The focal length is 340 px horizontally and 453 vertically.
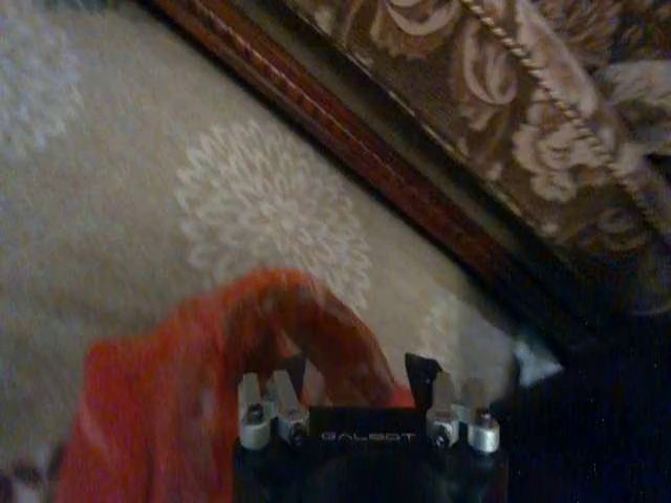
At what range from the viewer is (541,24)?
0.638 metres

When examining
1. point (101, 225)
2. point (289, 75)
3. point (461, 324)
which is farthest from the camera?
point (461, 324)

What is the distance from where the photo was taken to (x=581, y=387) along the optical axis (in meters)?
0.568

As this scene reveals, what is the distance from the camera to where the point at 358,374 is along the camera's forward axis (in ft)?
1.207

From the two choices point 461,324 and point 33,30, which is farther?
point 461,324

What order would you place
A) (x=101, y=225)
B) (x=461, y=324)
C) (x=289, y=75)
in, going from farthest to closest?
(x=461, y=324) → (x=289, y=75) → (x=101, y=225)

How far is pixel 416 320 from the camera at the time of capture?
0.867 m

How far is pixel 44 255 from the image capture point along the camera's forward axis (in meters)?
0.466

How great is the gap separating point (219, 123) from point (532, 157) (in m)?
0.654

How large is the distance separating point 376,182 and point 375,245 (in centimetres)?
12.5

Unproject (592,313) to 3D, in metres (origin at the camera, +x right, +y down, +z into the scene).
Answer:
(0.757, 0.128, 1.019)

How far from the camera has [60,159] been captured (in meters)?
0.525

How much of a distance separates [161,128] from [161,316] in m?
0.295

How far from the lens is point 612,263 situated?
31.96 inches

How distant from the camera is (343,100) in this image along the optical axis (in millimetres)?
756

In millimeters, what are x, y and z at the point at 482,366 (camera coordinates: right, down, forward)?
(398, 230, 953)

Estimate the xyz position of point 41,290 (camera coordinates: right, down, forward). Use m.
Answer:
(-0.397, 0.034, 0.449)

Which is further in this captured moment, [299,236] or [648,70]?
[648,70]

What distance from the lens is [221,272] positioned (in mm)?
611

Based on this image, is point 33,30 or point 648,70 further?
point 648,70

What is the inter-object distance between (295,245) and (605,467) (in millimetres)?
600

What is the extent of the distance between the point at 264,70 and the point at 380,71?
25.9 centimetres

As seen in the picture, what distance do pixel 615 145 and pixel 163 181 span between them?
2.948 feet
